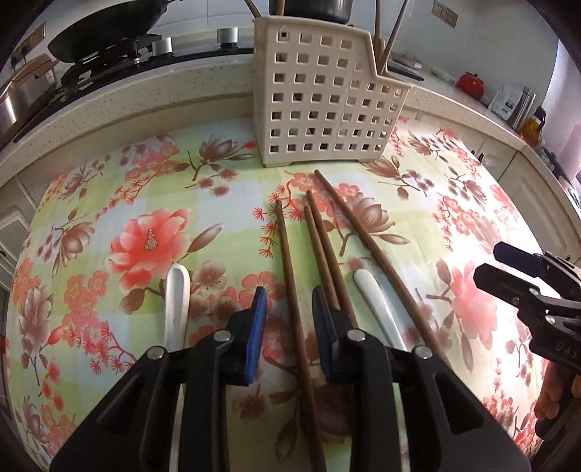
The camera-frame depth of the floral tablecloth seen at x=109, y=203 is 7 inches.
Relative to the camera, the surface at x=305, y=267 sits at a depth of 6 inches.
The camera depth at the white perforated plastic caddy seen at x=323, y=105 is 7 inches.
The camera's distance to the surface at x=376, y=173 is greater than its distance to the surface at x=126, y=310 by 4 inches.
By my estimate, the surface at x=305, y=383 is 4 inches from the camera.
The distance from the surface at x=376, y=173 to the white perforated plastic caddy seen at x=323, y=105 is 4 inches.
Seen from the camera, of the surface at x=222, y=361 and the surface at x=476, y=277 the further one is the surface at x=476, y=277.
